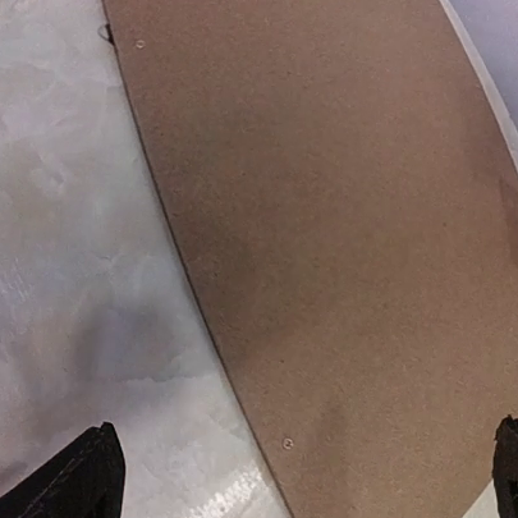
How far must the end effector move forward until its tips are level with the brown board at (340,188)?
1. 9.7 inches 2. 5.8 inches 3. 3.5 inches 4. 16.2 inches
=> 2. 5.8 inches
the move, not forward, that aims the claw at the brown board? In inches, please.
=> 0.8 inches to the right, then 0.3 inches up
